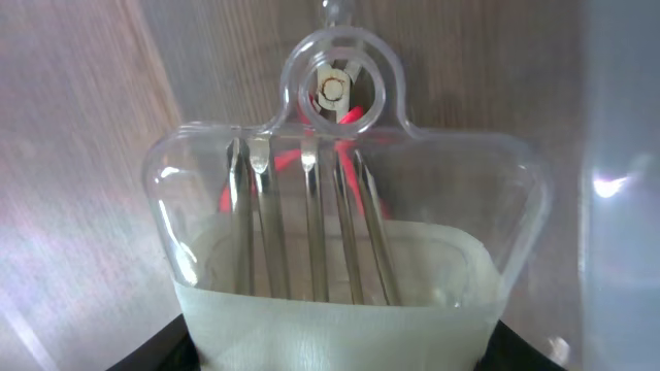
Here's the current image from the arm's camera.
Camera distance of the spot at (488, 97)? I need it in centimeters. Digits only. 13.1
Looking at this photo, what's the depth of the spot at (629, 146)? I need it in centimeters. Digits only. 13.0
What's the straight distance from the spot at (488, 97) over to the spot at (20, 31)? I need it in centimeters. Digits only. 20.3
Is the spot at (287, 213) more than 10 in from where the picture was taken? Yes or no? no
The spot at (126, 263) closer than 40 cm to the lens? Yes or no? yes
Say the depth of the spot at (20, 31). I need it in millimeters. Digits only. 148
